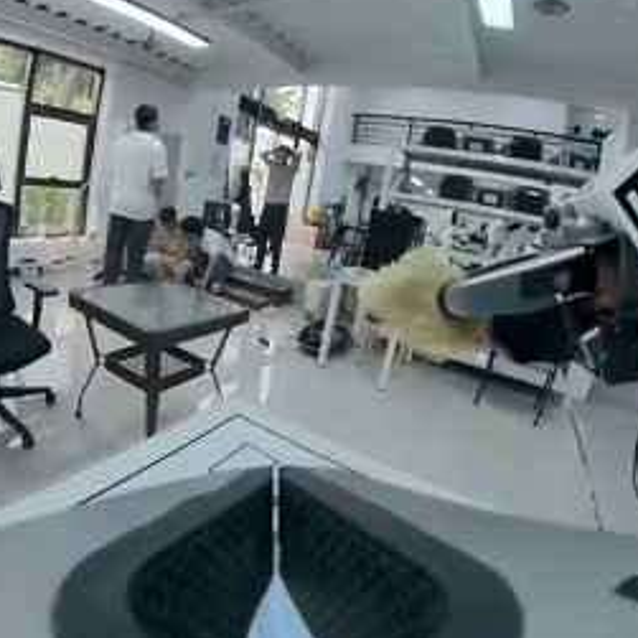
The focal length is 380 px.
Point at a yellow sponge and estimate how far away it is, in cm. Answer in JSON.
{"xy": [402, 298], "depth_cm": 27.6}
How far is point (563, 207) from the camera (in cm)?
25.8
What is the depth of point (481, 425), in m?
2.321
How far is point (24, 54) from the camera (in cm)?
345.8
